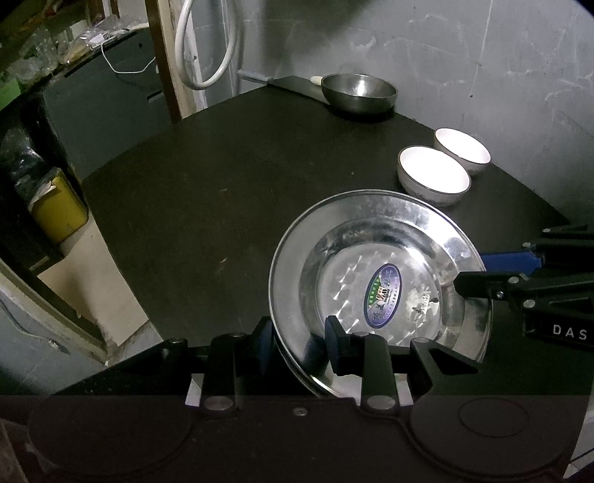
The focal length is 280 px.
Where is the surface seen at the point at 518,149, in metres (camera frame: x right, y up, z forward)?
(0.343, 0.163, 0.313)

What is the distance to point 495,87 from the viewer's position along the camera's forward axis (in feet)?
0.918

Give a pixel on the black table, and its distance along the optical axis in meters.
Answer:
(223, 186), 0.306 meters

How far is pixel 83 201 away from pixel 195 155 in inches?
58.63

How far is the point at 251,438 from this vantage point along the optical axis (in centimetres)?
4.7

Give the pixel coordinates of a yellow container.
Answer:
(58, 210)

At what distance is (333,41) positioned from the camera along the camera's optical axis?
1.349 feet

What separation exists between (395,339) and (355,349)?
0.084 m

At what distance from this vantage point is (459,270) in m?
0.184

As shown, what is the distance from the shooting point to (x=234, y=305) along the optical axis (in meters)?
0.217

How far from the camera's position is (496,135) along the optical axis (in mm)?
328

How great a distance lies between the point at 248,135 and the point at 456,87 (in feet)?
1.103

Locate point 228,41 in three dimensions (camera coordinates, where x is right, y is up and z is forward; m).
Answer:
(-0.173, 0.512, 0.509)

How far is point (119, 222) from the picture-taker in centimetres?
27.5

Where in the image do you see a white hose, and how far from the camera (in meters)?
[180,46], 0.406 meters

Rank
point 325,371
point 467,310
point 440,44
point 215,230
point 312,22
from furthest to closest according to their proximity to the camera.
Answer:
point 312,22 → point 440,44 → point 215,230 → point 467,310 → point 325,371

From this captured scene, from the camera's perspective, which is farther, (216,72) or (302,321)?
(216,72)

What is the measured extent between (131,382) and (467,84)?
493mm

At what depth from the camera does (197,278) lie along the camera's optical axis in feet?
0.759

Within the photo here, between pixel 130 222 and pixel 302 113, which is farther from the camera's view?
pixel 302 113
